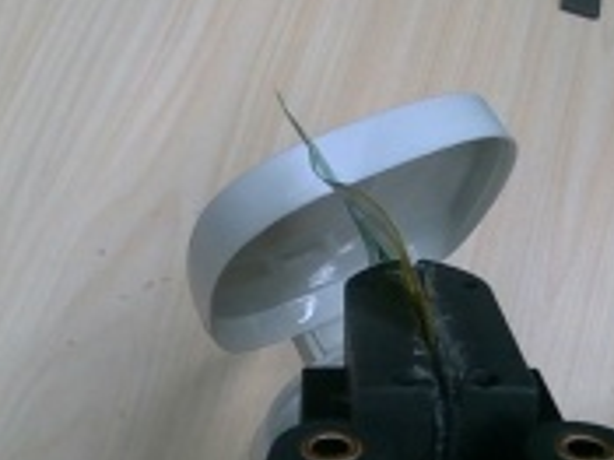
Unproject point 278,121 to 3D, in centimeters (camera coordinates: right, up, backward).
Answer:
(-1.2, 4.9, -35.3)

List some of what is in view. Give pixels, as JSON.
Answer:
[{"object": "white bowl", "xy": [271, 258]}]

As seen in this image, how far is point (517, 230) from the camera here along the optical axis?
346 mm

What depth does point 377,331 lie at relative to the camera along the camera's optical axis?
0.096m

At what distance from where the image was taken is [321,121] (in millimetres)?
356

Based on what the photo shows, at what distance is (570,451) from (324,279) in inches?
4.94

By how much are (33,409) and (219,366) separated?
0.071 metres

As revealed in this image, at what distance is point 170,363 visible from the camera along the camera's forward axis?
0.301 metres

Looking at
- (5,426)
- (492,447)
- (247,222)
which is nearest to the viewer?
(492,447)

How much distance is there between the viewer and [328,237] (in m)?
0.169

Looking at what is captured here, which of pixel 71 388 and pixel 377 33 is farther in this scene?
pixel 377 33

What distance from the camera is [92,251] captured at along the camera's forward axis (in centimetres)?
31.7

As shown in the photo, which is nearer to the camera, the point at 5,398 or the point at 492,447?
the point at 492,447

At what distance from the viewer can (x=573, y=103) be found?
0.378m

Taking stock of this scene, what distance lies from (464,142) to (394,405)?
7.8cm

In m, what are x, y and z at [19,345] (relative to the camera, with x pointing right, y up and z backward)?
(-0.111, -0.045, -0.298)

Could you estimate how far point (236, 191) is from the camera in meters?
0.140

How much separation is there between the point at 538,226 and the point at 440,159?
0.710 feet
